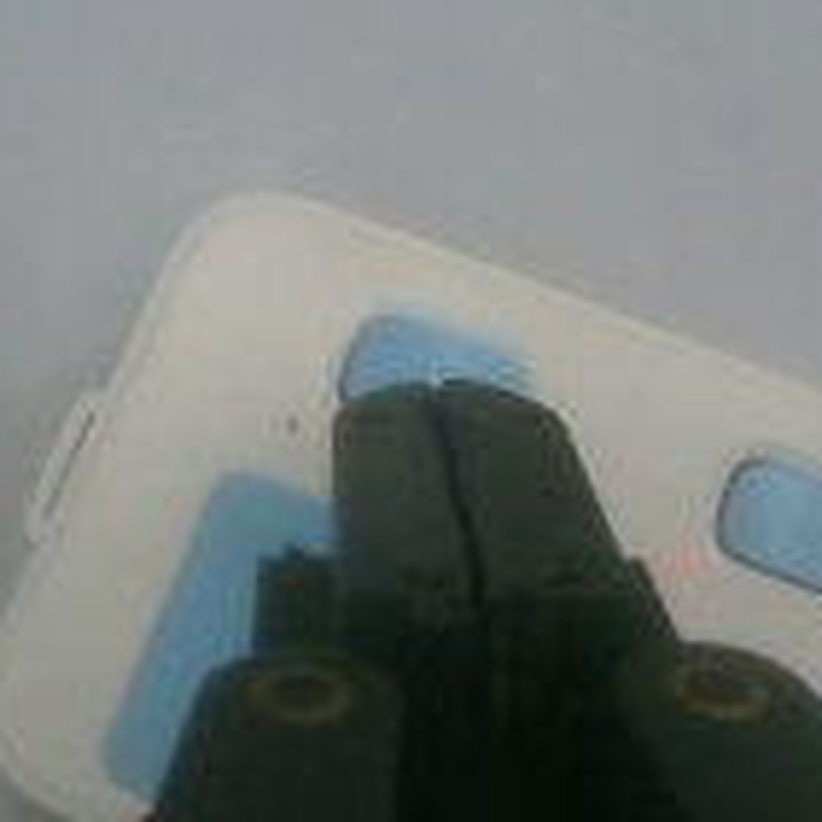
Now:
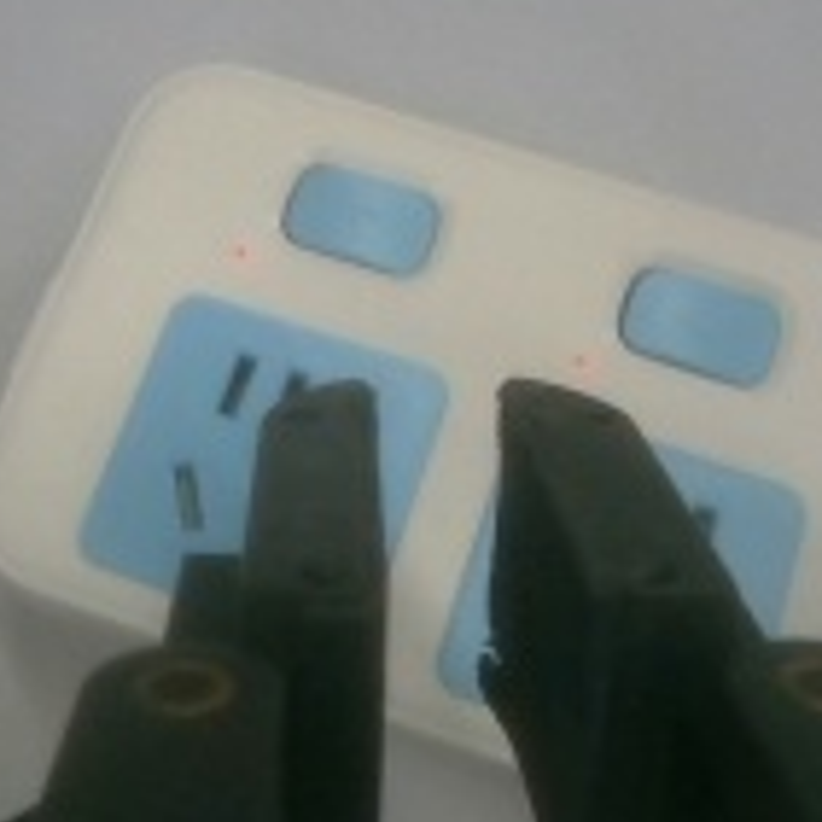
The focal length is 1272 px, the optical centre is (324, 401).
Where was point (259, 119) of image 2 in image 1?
[317, 263]
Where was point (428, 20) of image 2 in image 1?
[500, 115]
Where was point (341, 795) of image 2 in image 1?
on the gripper
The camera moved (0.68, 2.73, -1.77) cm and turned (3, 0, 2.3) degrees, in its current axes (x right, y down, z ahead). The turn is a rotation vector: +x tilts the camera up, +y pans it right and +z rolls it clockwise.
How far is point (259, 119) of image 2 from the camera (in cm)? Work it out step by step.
Same point in image 1: (317, 263)
Lens distortion: small
With the camera's turn undone = (317, 263) rotated by (-3, 0, -2.3) degrees = (313, 330)
Disparity in y = 330 - 119 = 211 px
Pixels from centre = 330 - 401 = -71 px
Depth = (focal length * move down - pixels from centre * move ahead) / disparity = (1272 * 2.73 - (-71) * (-1.77)) / 211 = (3472.56 - 125.67) / 211 = 3346.89 / 211 = 15.9 cm
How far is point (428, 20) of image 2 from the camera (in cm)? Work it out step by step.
Same point in image 1: (500, 115)
Lens distortion: small
With the camera's turn undone = (500, 115) rotated by (-3, 0, -2.3) degrees = (488, 177)
Disparity in y = 177 - 20 = 157 px
Pixels from centre = 177 - 401 = -224 px
Depth = (focal length * move down - pixels from centre * move ahead) / disparity = (1272 * 2.73 - (-224) * (-1.77)) / 157 = (3472.56 - 396.48) / 157 = 3076.08 / 157 = 19.6 cm
